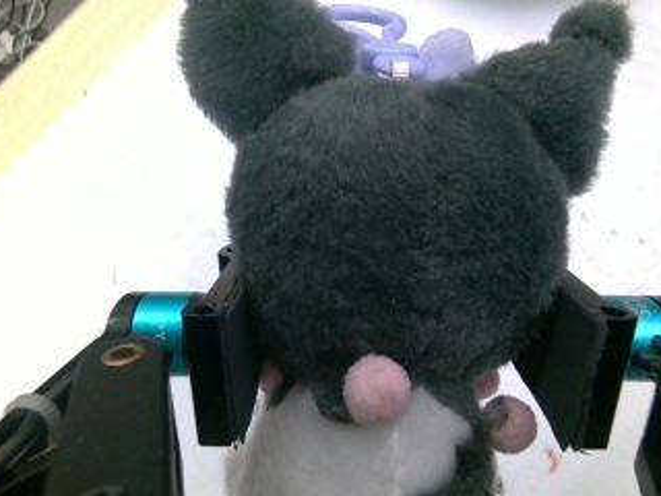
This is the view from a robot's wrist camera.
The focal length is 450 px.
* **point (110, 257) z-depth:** 0.283 m
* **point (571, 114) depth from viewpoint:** 0.067 m
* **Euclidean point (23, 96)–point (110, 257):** 0.161 m
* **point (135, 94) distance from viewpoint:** 0.306 m
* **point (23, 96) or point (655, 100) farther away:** Point (23, 96)
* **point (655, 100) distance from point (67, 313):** 0.369 m
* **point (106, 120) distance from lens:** 0.305 m
